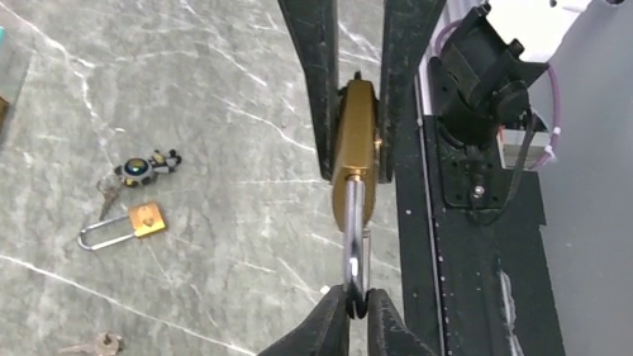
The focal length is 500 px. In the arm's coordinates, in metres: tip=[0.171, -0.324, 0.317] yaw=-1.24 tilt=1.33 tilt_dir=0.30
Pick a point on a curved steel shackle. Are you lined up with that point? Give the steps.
Curved steel shackle: pixel (355, 243)
Spot straight below the gripper: (359, 298)
Offset right in the picture: about -0.004 m
Offset up in the picture: about 0.006 m
Picture right, in the arm's axes = (cos(yaw), sin(yaw)) = (cos(-1.24), sin(-1.24)) = (0.325, -0.946)
Picture up, in the arm's axes = (-sin(yaw), cos(yaw)) = (0.946, 0.325)
Move = offset right * picture right + offset up * picture up = -0.004 * (0.325, -0.946) + 0.006 * (0.946, 0.325) = (0.004, 0.006) m
Goal = tip + move = (0.171, -0.324) + (0.004, 0.006) = (0.175, -0.318) m
Length of the move = sqrt(0.004^2 + 0.006^2) = 0.007 m
Lined up (within 0.02 m)? 0.007 < 0.02, so yes
